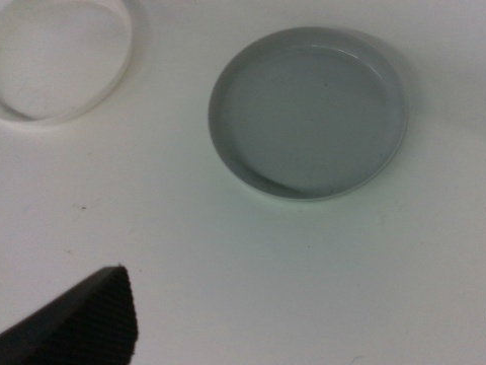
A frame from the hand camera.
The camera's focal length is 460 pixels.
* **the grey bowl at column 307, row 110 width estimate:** 18.8 cm
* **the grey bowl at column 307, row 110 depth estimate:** 44.8 cm
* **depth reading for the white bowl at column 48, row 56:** 50.4 cm
